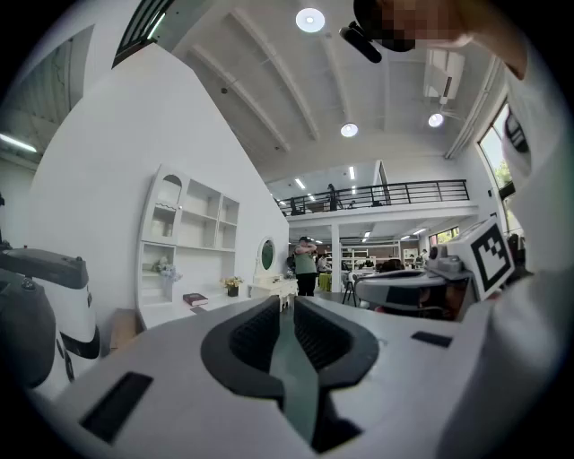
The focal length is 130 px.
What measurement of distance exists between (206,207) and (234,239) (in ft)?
1.649

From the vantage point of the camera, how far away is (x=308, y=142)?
17.728 feet

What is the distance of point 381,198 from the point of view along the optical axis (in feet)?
14.188

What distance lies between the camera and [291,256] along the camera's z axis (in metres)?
3.131

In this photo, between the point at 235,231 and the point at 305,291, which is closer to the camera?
the point at 235,231

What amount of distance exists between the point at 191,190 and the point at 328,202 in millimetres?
4830

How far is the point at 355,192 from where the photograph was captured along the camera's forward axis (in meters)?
4.732

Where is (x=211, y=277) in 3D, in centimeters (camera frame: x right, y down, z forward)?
(-87.8, 53.4, 145.8)

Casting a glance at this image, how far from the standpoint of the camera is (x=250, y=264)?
2.100 meters

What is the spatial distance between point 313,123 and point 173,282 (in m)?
6.100

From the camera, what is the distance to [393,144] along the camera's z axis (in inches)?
157.93

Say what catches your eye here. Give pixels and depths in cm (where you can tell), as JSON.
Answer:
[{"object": "small dark book", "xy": [195, 299], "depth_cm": 96.3}, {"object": "oval mirror", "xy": [266, 256]}]

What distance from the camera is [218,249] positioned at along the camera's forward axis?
1315mm

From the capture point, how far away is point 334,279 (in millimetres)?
4322

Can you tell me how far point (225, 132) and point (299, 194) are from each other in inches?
190.48

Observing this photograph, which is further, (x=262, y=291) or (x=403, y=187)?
(x=403, y=187)

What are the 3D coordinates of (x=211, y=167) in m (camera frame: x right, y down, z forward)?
(-0.916, -0.811, 1.471)

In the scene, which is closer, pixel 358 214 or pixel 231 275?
pixel 231 275
